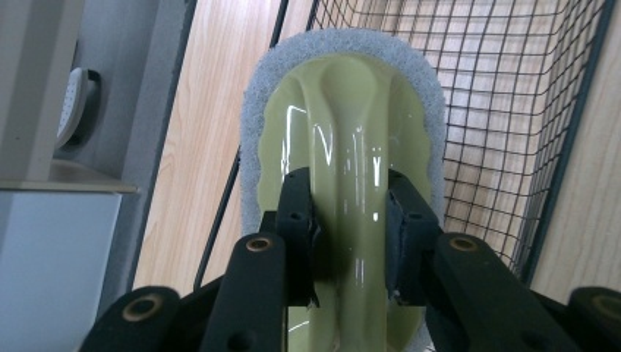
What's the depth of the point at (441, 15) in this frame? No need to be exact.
9 in
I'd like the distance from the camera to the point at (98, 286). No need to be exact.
51 in
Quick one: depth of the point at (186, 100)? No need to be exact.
14 in
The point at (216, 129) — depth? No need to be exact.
13 in
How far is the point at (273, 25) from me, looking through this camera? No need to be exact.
12 in
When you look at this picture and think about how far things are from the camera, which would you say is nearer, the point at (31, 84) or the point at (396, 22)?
The point at (396, 22)
